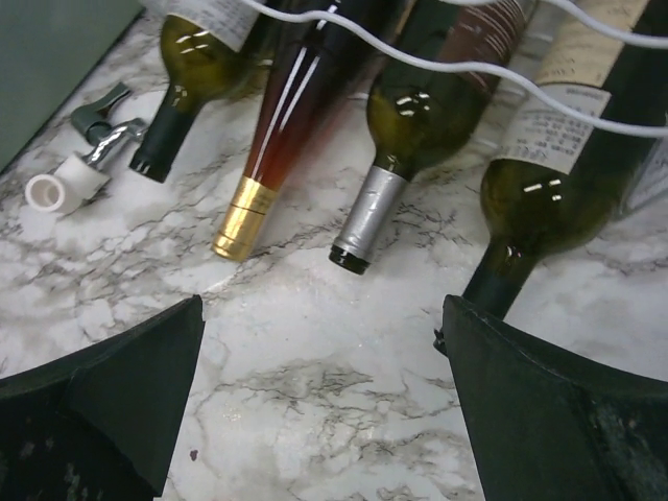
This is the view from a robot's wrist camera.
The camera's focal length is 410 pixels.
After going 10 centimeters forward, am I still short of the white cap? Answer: yes
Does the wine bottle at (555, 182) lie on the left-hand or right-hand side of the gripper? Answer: right
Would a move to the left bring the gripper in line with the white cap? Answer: yes
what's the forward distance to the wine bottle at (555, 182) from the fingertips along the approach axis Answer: 8.1 centimeters
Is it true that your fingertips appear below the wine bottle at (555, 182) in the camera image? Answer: yes
